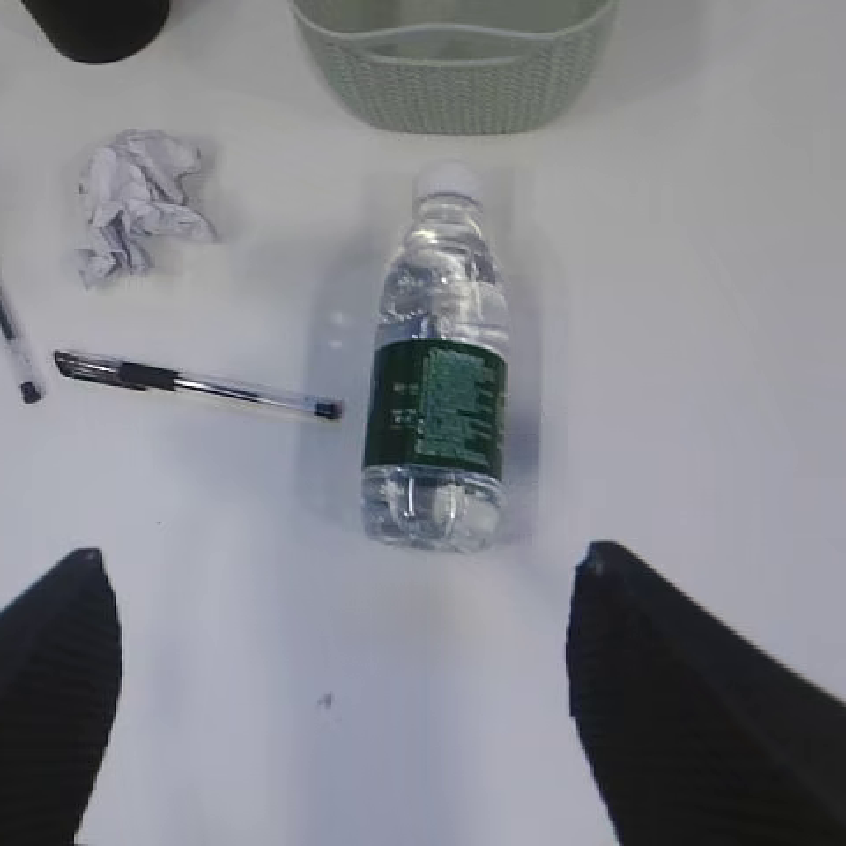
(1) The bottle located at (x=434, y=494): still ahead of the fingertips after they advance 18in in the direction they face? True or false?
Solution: false
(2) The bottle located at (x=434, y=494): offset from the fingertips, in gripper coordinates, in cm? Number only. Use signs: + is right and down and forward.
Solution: (+4, +11, +20)
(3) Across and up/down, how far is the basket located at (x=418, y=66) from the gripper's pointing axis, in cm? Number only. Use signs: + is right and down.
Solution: (+4, -4)
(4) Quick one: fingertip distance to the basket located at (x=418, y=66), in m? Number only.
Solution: 0.31
